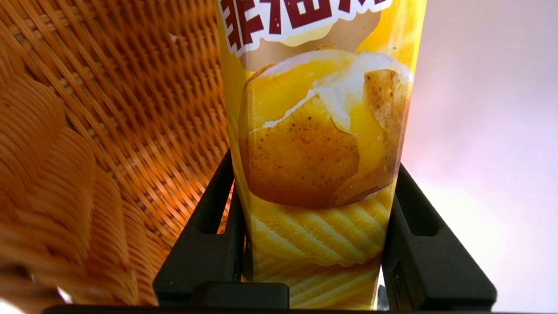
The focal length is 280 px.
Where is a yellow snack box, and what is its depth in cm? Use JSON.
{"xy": [318, 64], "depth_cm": 6.7}
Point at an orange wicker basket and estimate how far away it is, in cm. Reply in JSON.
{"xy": [113, 131], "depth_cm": 14.1}
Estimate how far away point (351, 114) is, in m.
0.072
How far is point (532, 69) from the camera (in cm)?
28.5
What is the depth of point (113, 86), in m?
0.138
